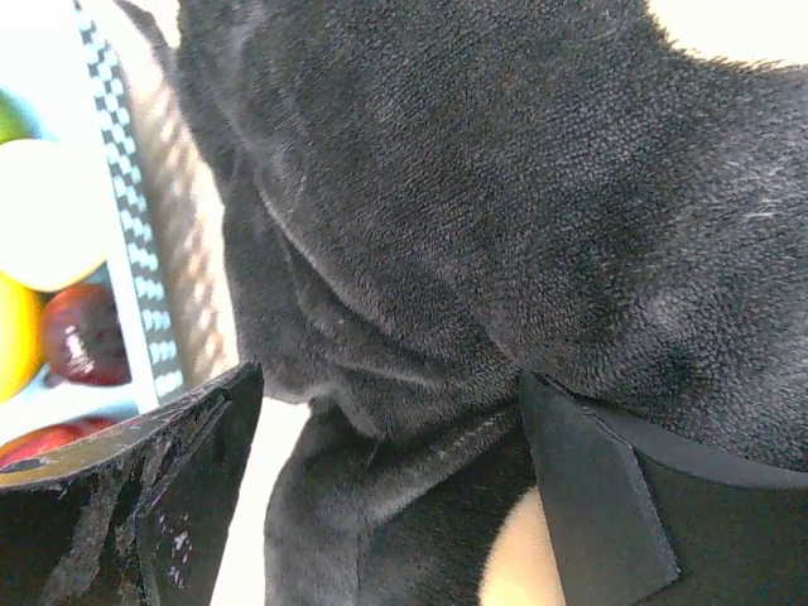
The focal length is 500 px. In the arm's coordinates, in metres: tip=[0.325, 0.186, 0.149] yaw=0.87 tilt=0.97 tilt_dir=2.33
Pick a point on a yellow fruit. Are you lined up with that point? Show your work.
Yellow fruit: pixel (20, 303)
Going straight down, the gripper lands at: (391, 374)
Error right in the picture ~ -0.151 m
Error up in the picture ~ 0.027 m
Picture right, in the arm's axes = (cos(yaw), sin(yaw)) = (cos(0.87), sin(0.87)) = (0.645, 0.764)
Picture up, in the arm's axes = (-sin(yaw), cos(yaw)) = (-0.764, 0.645)
Move = error right * picture right + error up * picture up = -0.151 * (0.645, 0.764) + 0.027 * (-0.764, 0.645) = (-0.118, -0.098) m
New position = tip + move = (0.325, 0.186) + (-0.118, -0.098) = (0.207, 0.088) m
Length of the move = sqrt((-0.118)**2 + (-0.098)**2) = 0.153 m
Lined up (within 0.02 m)? 0.153 >= 0.02, so no
